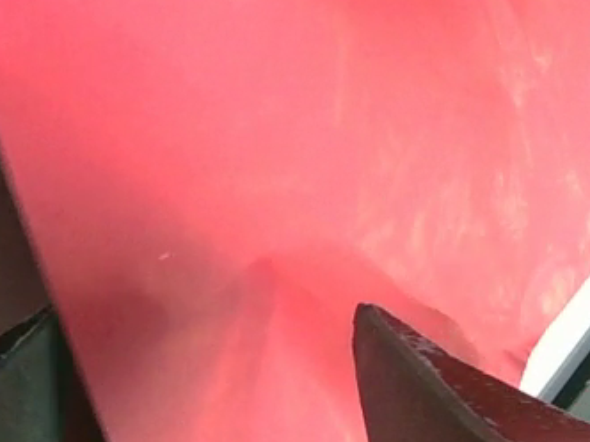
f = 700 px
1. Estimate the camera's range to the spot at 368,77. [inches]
Around 9.1 inches.
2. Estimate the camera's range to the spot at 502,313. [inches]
Around 12.2 inches.
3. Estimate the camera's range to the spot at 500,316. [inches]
Around 12.2 inches.
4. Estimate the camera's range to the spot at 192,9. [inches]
Around 7.2 inches.
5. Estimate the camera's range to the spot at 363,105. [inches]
Around 9.2 inches.
